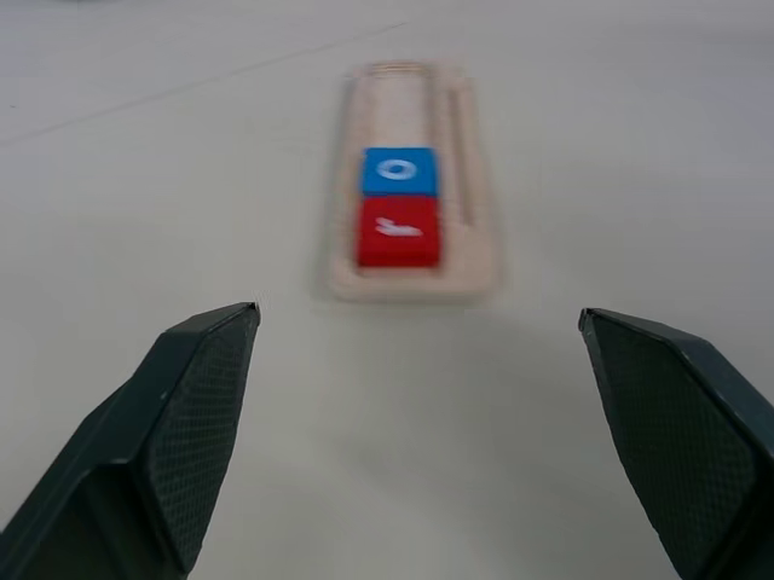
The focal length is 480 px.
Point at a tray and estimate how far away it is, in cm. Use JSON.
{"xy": [467, 248], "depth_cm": 19.0}
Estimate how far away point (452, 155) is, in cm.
22.9
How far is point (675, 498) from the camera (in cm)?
7.1
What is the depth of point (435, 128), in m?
0.242
